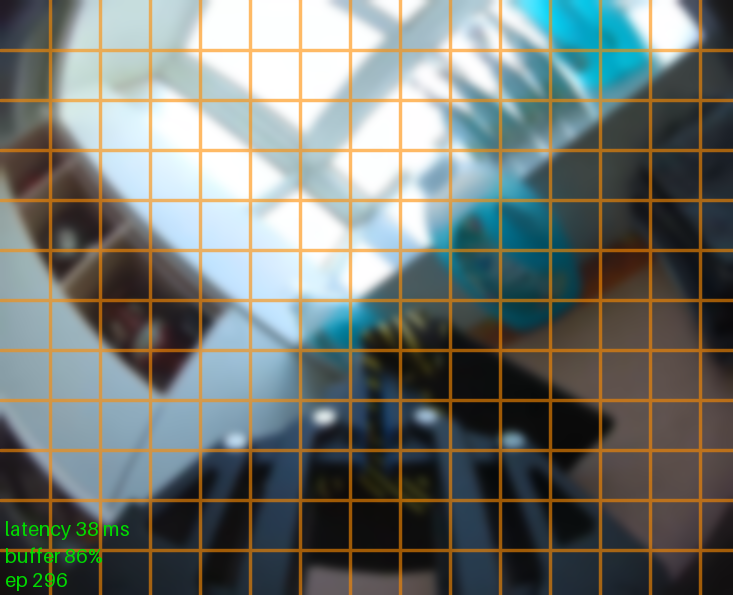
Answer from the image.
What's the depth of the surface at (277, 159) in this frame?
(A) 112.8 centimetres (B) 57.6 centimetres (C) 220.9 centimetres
(A)
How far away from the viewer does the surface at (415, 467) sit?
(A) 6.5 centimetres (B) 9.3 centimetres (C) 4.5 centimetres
(A)
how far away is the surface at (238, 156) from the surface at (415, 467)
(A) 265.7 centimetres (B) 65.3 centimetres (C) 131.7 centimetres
(C)
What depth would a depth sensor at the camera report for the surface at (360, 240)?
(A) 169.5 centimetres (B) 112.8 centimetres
(B)
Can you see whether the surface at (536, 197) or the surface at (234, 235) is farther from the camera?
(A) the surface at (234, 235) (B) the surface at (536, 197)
(A)
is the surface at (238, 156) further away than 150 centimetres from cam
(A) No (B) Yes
(A)
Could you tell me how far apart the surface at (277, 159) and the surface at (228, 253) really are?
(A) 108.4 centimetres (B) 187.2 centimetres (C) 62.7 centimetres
(C)
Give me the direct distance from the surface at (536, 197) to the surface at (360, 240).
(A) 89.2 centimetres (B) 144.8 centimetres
(A)
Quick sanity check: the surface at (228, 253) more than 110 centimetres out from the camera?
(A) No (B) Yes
(A)
